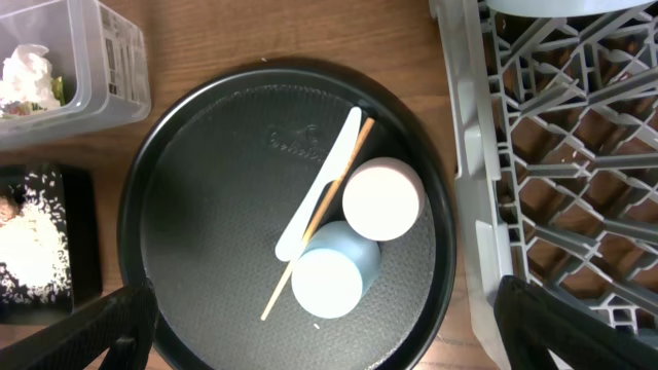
Which way, and how far, should the hand shift sideways to be centered on the pale blue cup located at 336,267, in mm?
-> 7 mm to the right.
If we only count the gripper's forward direction, how far is the black tray located at 236,147 from the fingertips?
1: 134 mm 2: 562 mm 3: 274 mm 4: 65 mm
-> 3: 274 mm
what's the forward distance to the stick located at 368,123 from the fingertips along the tool axis
1: 1068 mm 2: 658 mm 3: 250 mm 4: 405 mm
-> 3: 250 mm
Gripper needs to go left or right to reach the stick located at 368,123?
1: right 2: left
-> 1: right
If I wanted my jaws lined up with the black tray located at 236,147, how far would I slide sideways?
1: 99 mm to the right 2: 99 mm to the left
-> 2: 99 mm to the left
If the end effector travels 60 mm straight along where it's pointed, does it stop short of the pale blue cup located at 336,267?
1: Yes 2: No
-> 1: Yes
